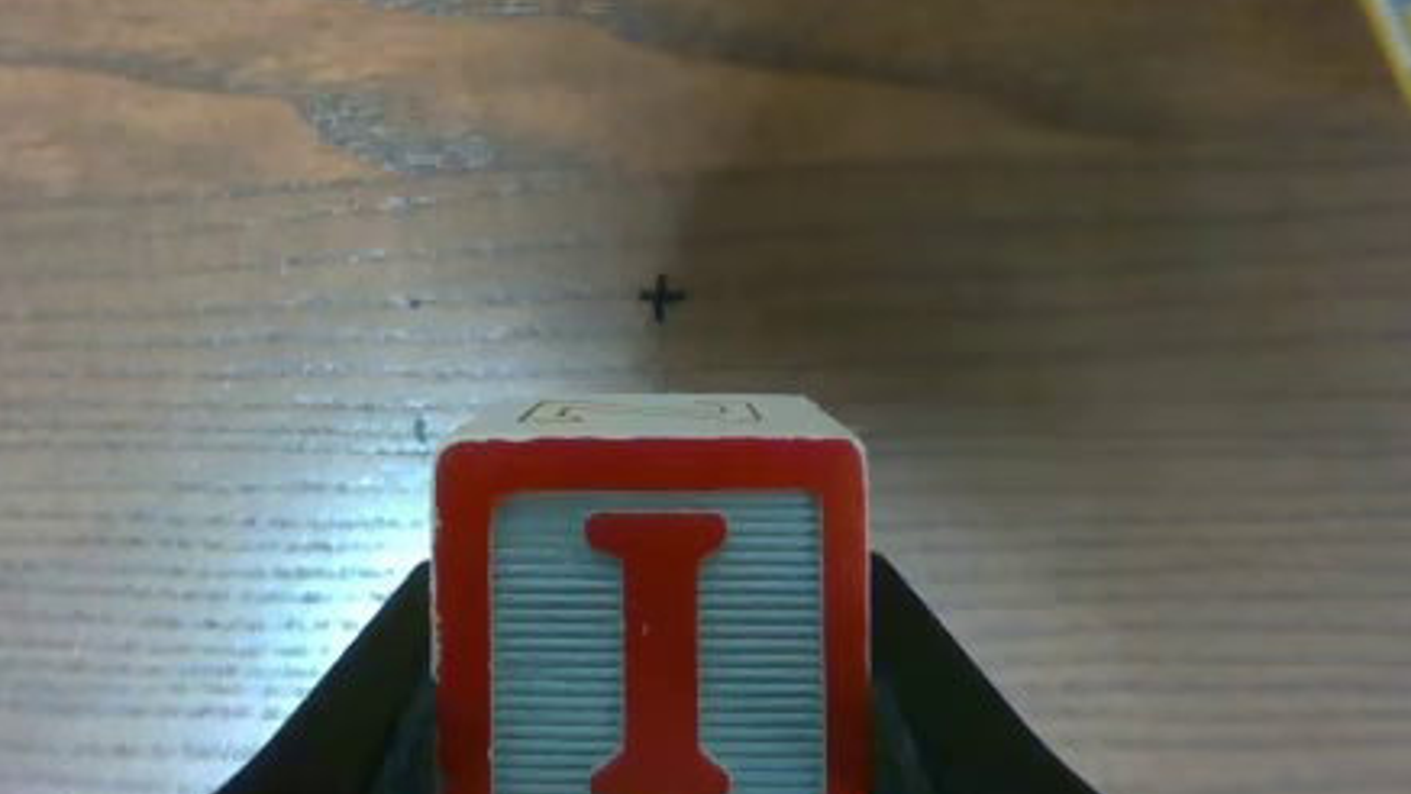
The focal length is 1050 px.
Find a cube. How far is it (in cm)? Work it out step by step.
Position in the image: (653, 601)
Edges: (434, 619), (866, 619)
Apparent size = 866 - 434 = 432 px
True size ≈ 2.9 cm
Depth = focal length × true size / apparent size = 1050 × 2.9 / 432 = 7.0 cm
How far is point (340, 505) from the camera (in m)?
0.146
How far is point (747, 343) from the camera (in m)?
0.139
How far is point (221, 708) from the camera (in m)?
0.150
